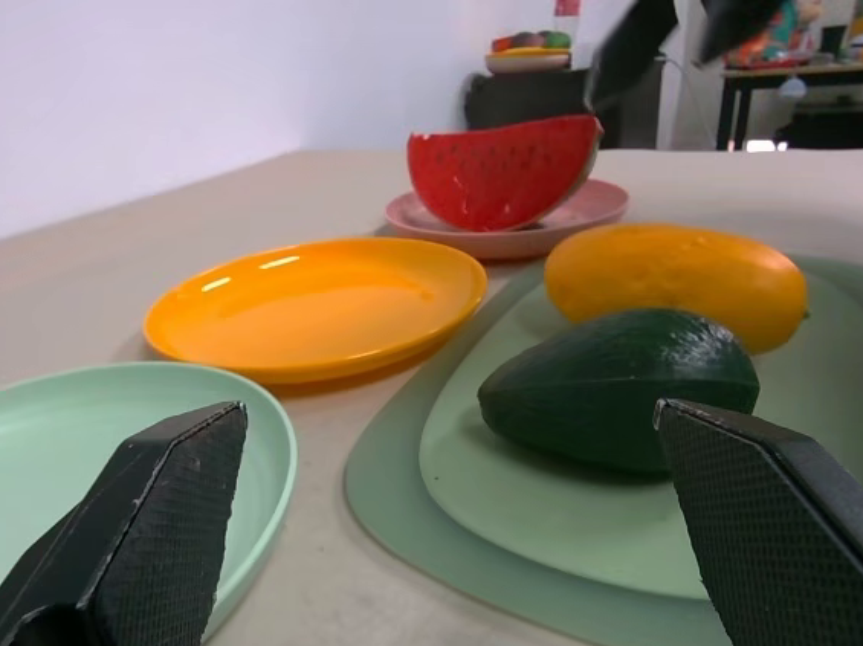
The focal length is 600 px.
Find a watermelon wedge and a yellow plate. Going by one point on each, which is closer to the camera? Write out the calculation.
Watermelon wedge: at (497, 179), depth: about 45.9 cm
Yellow plate: at (316, 312), depth: about 36.6 cm
Depths: 36.6 < 45.9
Closer: yellow plate
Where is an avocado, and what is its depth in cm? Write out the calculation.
Pixel: (575, 397)
Edges: (524, 447), (736, 341)
Apparent span = sqrt((736 - 524)^2 + (447 - 341)^2) = 237 px
Physical span: about 7.7 cm
Depth = focal length * physical span / apparent span = 600 * 7.7 / 237 = 19.5 cm
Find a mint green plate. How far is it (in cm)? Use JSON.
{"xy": [2, 461], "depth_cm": 25.1}
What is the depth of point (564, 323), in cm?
30.8
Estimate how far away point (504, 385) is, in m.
0.214
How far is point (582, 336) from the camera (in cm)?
20.4
